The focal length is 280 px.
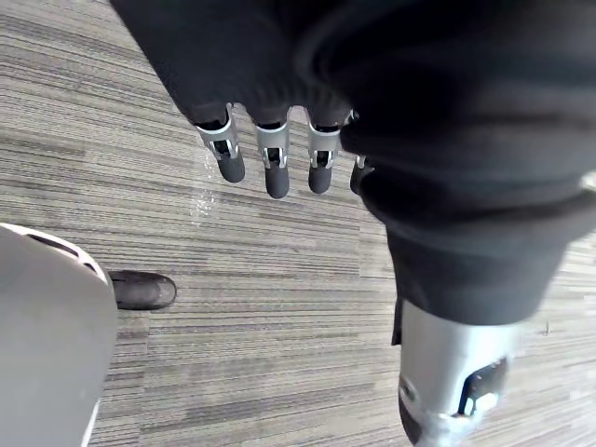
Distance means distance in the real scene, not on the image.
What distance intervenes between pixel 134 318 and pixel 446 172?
57.1 cm

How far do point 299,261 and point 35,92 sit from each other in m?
0.564

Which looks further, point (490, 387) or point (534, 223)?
point (490, 387)

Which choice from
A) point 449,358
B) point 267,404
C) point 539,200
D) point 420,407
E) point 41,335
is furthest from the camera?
point 267,404

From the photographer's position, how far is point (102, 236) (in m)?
0.494

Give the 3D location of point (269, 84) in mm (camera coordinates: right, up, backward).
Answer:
(-11, 45, -85)

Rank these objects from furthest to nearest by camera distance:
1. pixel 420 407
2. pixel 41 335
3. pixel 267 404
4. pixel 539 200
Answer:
pixel 267 404 > pixel 41 335 > pixel 420 407 > pixel 539 200

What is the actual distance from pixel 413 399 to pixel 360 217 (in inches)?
24.26

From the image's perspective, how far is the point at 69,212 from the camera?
1.569ft

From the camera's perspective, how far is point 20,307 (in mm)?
135

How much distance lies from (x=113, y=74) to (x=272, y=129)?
0.569 m

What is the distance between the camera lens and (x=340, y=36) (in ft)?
0.188

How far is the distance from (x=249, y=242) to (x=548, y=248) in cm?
55.6

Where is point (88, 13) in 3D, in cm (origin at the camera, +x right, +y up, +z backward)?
(-41.1, 42.2, -52.7)

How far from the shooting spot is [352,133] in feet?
0.235

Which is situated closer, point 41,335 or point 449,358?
point 449,358

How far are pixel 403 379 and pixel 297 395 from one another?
0.560 meters

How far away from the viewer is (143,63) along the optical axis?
0.557 meters

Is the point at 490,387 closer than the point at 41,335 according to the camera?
Yes

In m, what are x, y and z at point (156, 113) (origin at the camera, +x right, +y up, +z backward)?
(-0.291, 0.239, -0.553)

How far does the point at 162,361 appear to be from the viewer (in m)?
0.506

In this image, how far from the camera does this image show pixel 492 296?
7.4 cm

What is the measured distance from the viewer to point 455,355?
8.7 centimetres
